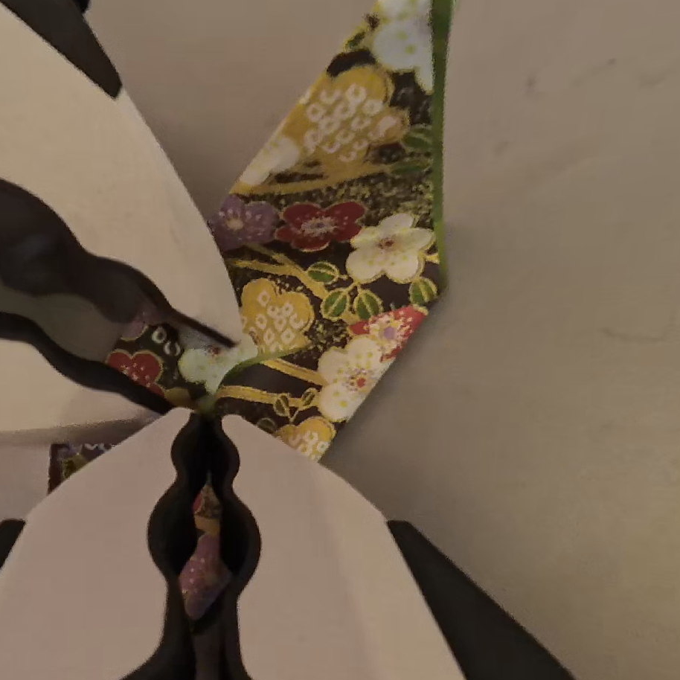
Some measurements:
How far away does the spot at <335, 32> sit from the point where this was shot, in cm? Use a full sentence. From where the picture was taken, the spot at <335, 32> is about 16.2 cm away.
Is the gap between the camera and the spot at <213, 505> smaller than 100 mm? No.
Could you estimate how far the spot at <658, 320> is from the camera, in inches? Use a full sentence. The depth of the spot at <658, 320> is 5.4 in.
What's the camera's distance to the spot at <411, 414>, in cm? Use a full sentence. Looking through the camera, the spot at <411, 414> is about 13.8 cm away.
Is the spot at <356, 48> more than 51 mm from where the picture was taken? Yes.
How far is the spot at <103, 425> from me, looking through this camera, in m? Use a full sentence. Looking through the camera, the spot at <103, 425> is about 0.119 m away.
